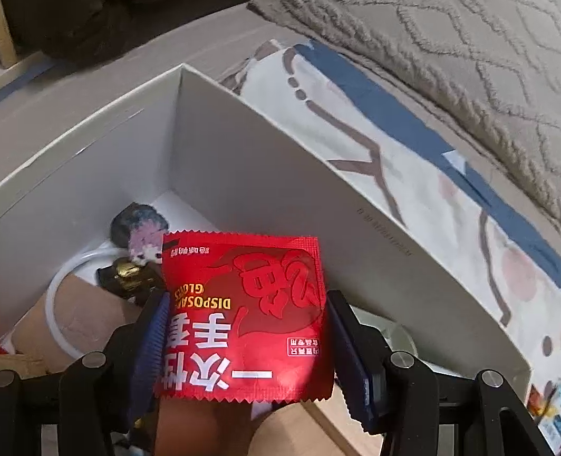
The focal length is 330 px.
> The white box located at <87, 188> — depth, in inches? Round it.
Approximately 6 in.
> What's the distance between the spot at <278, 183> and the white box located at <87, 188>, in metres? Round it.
Roughly 0.10 m in a straight line.
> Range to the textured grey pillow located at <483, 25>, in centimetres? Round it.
I'd say 34 cm.
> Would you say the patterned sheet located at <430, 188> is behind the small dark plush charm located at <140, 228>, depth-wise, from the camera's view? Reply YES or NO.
YES.
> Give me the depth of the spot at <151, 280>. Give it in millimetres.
Somewhere near 174 mm.
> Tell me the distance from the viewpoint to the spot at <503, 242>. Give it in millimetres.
Its depth is about 301 mm.
